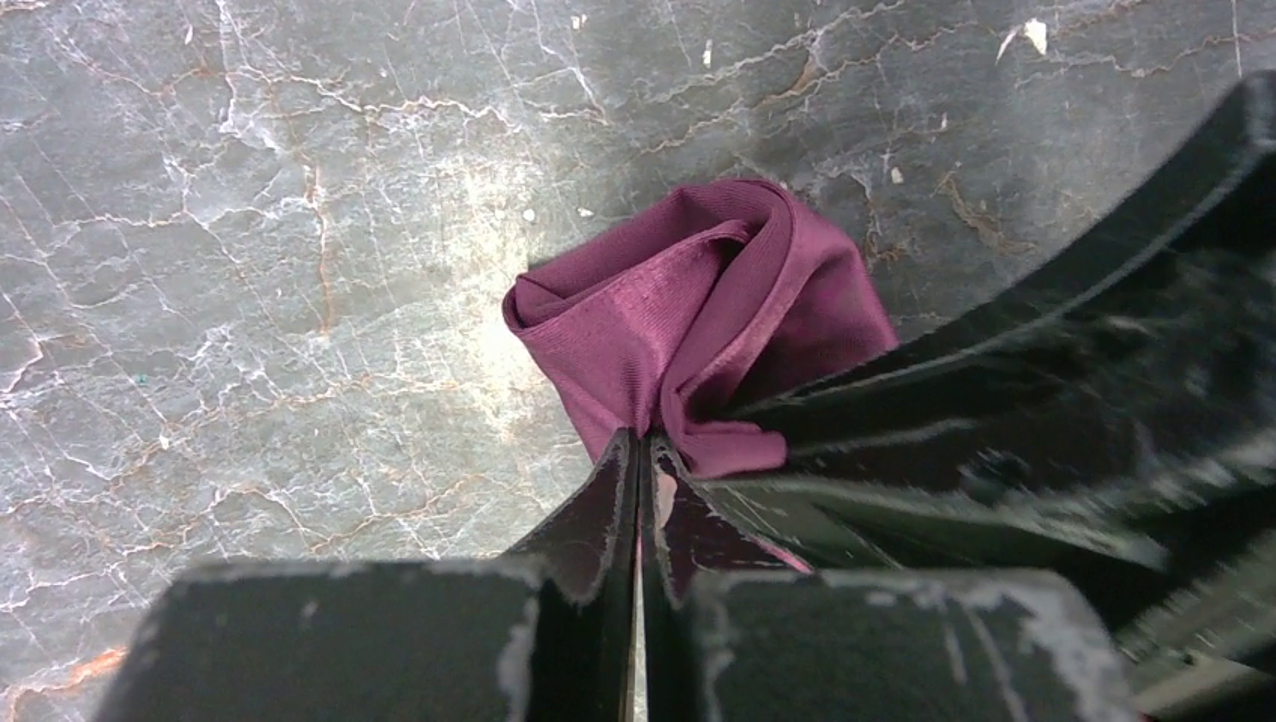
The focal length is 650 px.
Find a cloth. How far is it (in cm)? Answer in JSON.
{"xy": [710, 307], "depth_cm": 13.8}
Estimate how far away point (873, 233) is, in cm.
16.2
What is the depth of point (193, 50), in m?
0.147
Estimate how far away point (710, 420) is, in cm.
14.1
